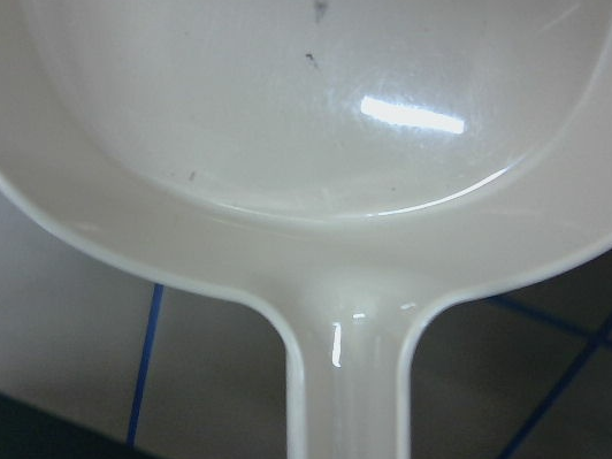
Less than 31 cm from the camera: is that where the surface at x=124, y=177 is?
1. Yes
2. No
1
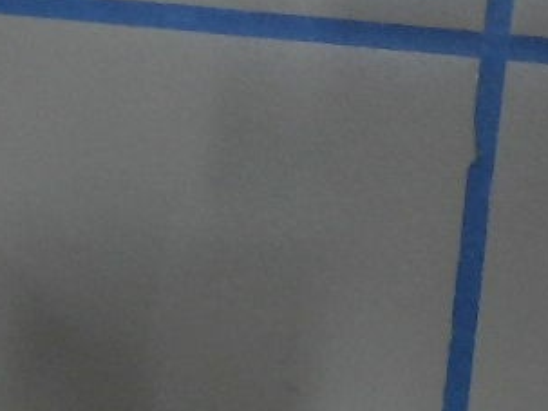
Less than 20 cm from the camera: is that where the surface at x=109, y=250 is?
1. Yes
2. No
2
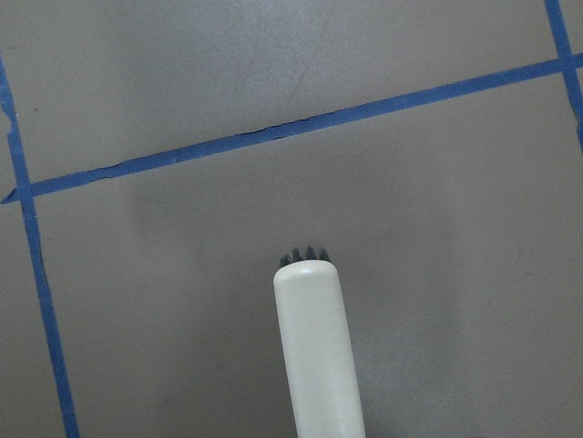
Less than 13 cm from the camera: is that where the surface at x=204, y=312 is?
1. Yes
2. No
2
